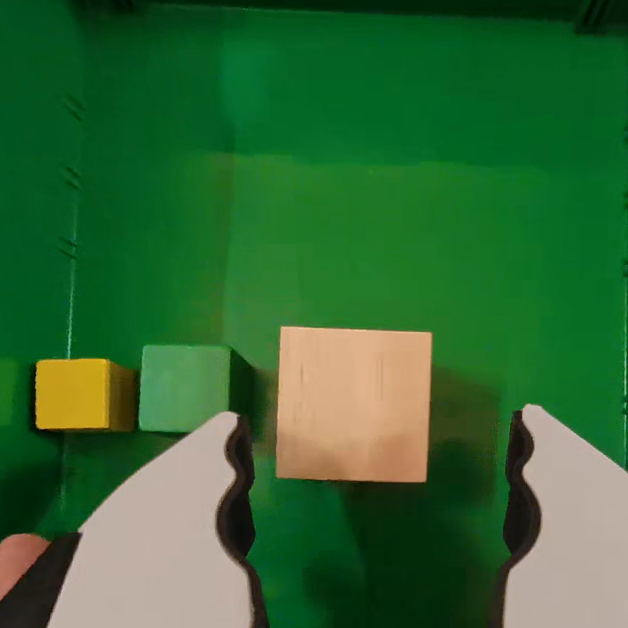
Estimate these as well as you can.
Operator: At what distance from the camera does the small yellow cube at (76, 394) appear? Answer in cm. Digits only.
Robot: 17.5
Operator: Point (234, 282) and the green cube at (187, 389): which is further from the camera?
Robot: point (234, 282)
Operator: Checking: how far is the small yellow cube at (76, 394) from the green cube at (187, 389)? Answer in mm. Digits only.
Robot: 34
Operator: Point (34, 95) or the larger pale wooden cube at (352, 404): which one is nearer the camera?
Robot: larger pale wooden cube at (352, 404)
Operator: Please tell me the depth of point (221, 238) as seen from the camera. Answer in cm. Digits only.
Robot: 20.8
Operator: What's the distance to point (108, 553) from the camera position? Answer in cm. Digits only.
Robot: 8.4
